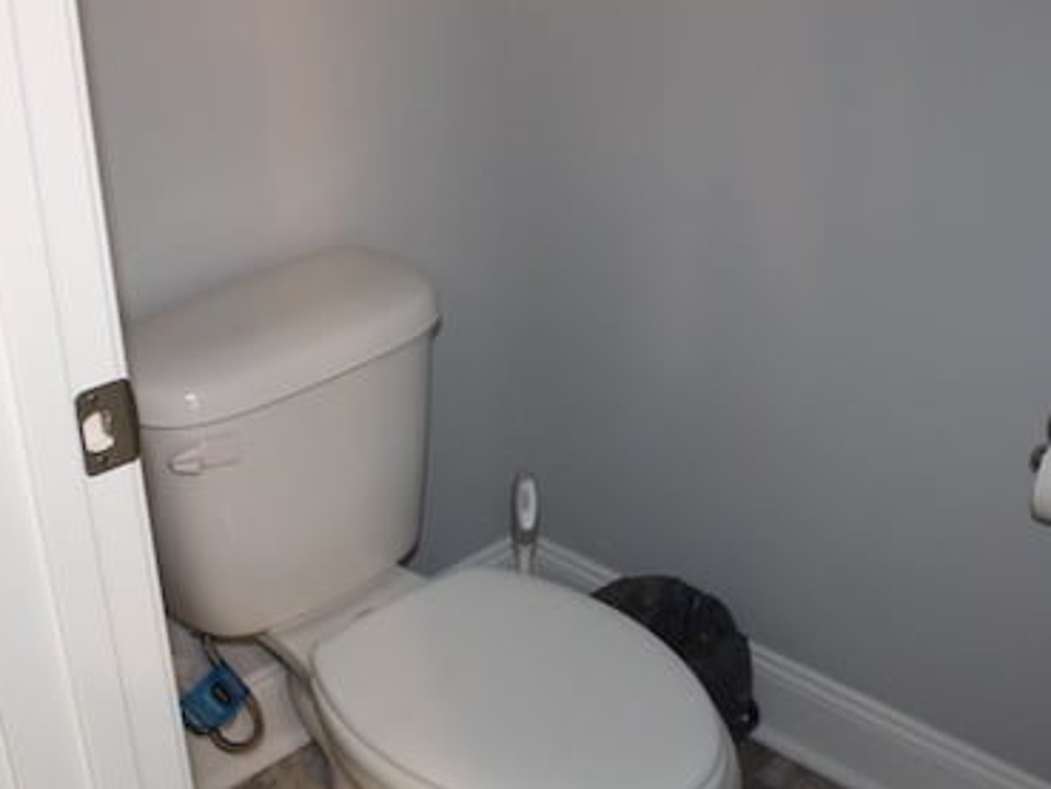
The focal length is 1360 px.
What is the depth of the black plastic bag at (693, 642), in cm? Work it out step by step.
Opposite edges: (608, 581), (754, 730)
True size: about 31.2 cm
Apparent size = sqrt((754 - 608)^2 + (730 - 581)^2) = 209 px
Distance = focal length * true size / apparent size = 1360 * 31.2 / 209 = 203.0 cm
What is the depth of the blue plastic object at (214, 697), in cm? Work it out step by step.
Opposite edges: (238, 676), (187, 729)
True size: about 10.3 cm
Apparent size = sqrt((238 - 187)^2 + (729 - 676)^2) = 74 px
Distance = focal length * true size / apparent size = 1360 * 10.3 / 74 = 189.3 cm
